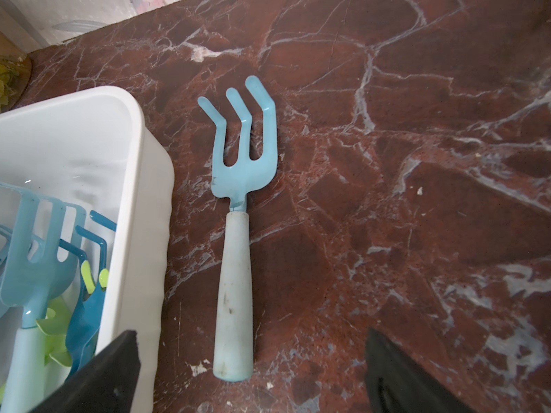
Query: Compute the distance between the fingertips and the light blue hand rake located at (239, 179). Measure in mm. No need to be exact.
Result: It's 125 millimeters.
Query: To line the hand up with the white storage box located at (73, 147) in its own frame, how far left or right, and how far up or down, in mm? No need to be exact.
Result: To center the white storage box located at (73, 147) on the tool axis, the gripper moves 174 millimeters to the left and 35 millimeters up.
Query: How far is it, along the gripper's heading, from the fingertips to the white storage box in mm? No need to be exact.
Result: Still 164 millimeters.
